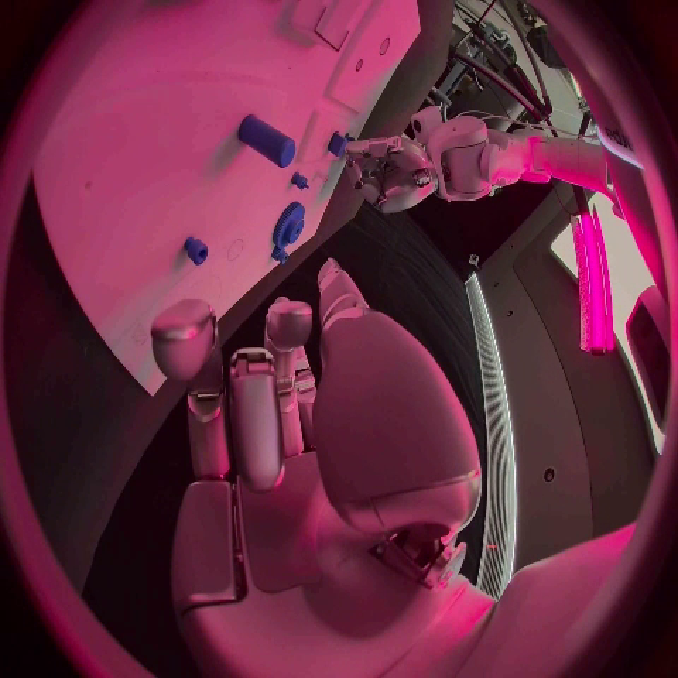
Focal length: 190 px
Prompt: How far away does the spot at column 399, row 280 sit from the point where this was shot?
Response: 1.391 meters

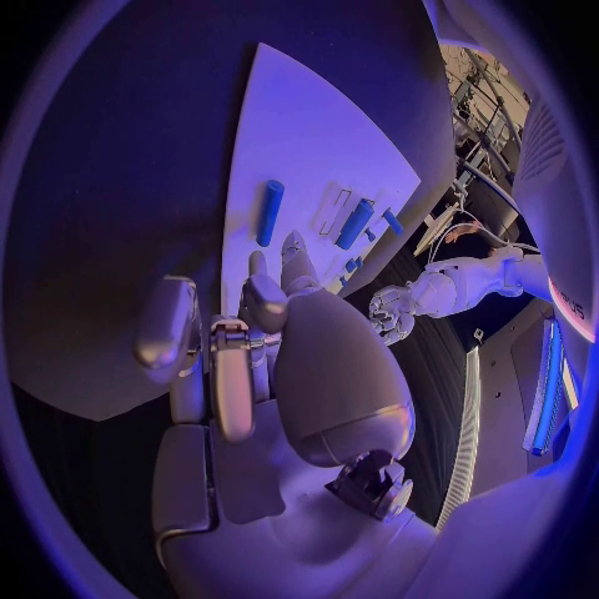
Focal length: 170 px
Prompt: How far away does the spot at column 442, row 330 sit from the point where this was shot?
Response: 1.610 meters

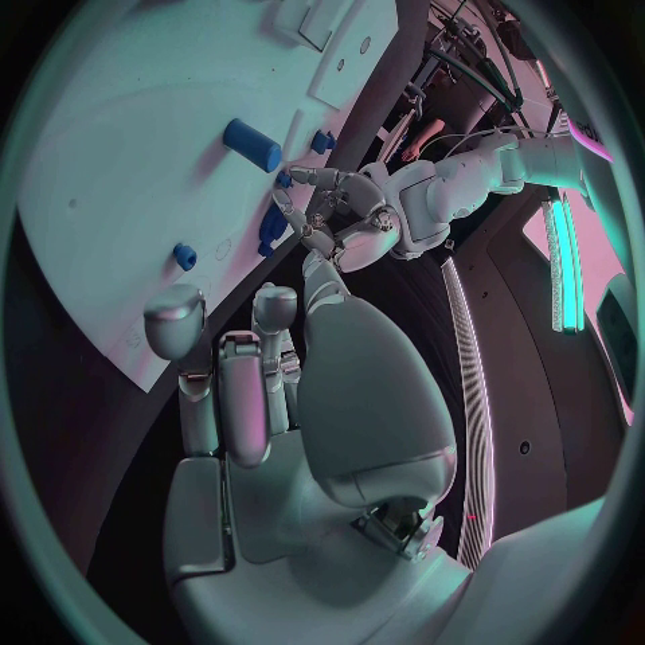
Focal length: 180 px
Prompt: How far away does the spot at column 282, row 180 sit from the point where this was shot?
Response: 0.196 meters

